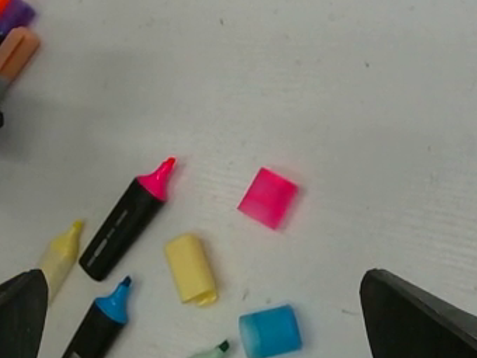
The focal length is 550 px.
### Does a leftward nudge carry the purple cap seen at x=20, y=13 toward the centre or away from the centre of the image?
away from the centre

### Should a planner that only sees the right half of the picture be able to grasp the purple cap seen at x=20, y=13?
no

### Does the purple cap seen at x=20, y=13 fall short of being as far from the camera as the blue cap seen at x=270, y=332?
no

### When painting this scene from back to front, would the purple cap seen at x=20, y=13 be painted before the blue cap seen at x=270, y=332?
yes

